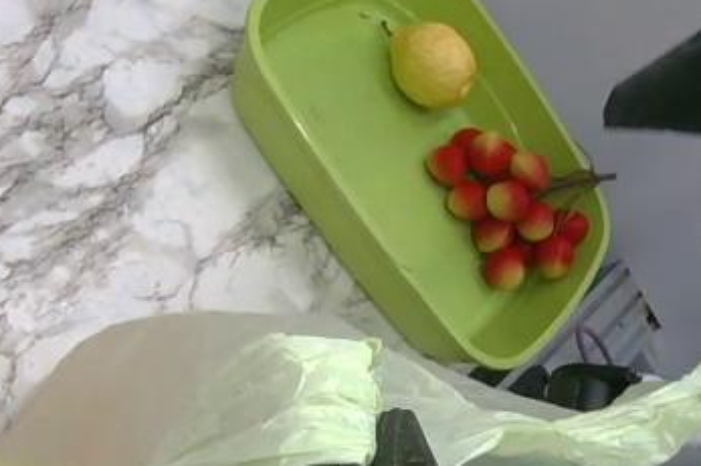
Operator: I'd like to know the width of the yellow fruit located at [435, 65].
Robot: 7.5 cm
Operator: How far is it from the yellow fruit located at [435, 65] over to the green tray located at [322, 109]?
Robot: 11.0 cm
